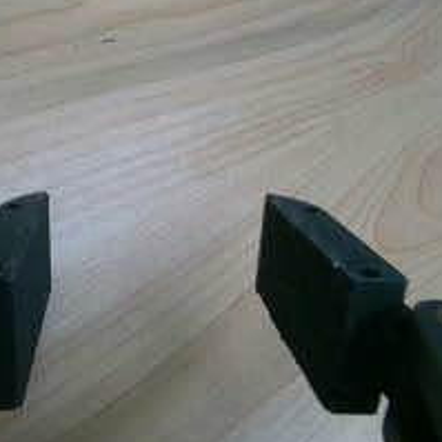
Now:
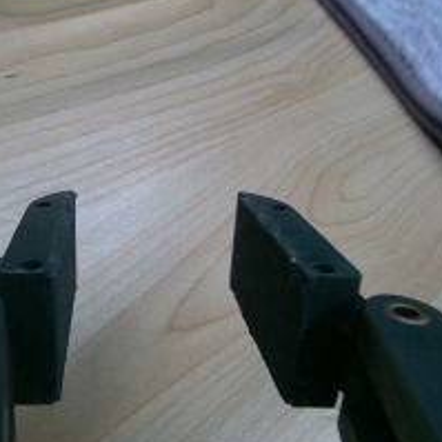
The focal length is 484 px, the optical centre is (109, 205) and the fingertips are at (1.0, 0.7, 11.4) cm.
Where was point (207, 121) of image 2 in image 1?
[308, 99]
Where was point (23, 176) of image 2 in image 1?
[129, 147]
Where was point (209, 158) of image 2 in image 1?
[314, 139]
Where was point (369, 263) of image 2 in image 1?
out of view
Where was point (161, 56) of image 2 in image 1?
[256, 28]
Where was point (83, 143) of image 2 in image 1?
[186, 115]
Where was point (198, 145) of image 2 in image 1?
[302, 124]
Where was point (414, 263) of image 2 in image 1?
out of view
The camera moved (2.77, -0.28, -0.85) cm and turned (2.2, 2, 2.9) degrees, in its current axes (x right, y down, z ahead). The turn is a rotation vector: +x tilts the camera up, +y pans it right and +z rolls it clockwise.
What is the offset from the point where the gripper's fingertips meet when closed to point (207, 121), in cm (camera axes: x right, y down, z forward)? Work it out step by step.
In image 1: (308, 99)
Lens distortion: small
Corrected for the turn = (308, 99) rotated by (-2.2, -2, -2.9) degrees = (282, 110)
Parallax in x = 282 - 207 = 75 px
Pixels from centre = 282 - 109 = 173 px
Depth = (focal length × move right - pixels from centre × move ahead) / parallax = (484 × 2.77 - 173 × (-0.85)) / 75 = (1340.68 - (-147.05)) / 75 = 1487.73 / 75 = 19.8 cm
Right of the camera = (x - centre x) × depth / focal length = (207 - 109) × 19.8 / 484 = 4.0 cm
Down from the camera = (y - centre y) × depth / focal length = (121 - 205) × 19.8 / 484 = -3.4 cm
From the fingertips = (right, down, depth) - fingertips = (4.0, -3.4, 19.8) - (1.0, 0.7, 11.4) = (3.0, -4.1, 8.4) cm
Between the fingers? no
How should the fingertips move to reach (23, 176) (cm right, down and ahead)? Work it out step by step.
In image 1: (129, 147)
Lens distortion: small
Corrected for the turn = (129, 147) rotated by (-2.2, -2, -2.9) degrees = (110, 165)
Parallax in x = 110 - 23 = 87 px
Pixels from centre = 110 - 109 = 1 px
Depth = (focal length × move right - pixels from centre × move ahead) / parallax = (484 × 2.77 - 1 × (-0.85)) / 87 = (1340.68 - (-0.85)) / 87 = 1341.53 / 87 = 15.4 cm
Right of the camera = (x - centre x) × depth / focal length = (23 - 109) × 15.4 / 484 = -2.7 cm
Down from the camera = (y - centre y) × depth / focal length = (176 - 205) × 15.4 / 484 = -0.9 cm
From the fingertips = (right, down, depth) - fingertips = (-2.7, -0.9, 15.4) - (1.0, 0.7, 11.4) = (-3.7, -1.6, 4.0) cm
Between the fingers? no
